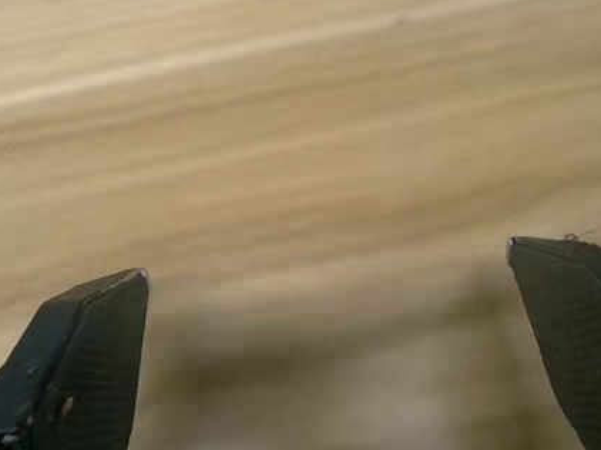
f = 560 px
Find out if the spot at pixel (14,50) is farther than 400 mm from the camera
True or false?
false

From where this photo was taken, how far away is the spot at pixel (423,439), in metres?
Close to 0.11 m.

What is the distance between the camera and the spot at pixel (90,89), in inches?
About 6 in from the camera.

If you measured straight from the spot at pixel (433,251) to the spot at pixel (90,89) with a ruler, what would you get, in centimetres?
The distance is about 10 cm.

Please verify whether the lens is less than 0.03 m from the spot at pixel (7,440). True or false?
false

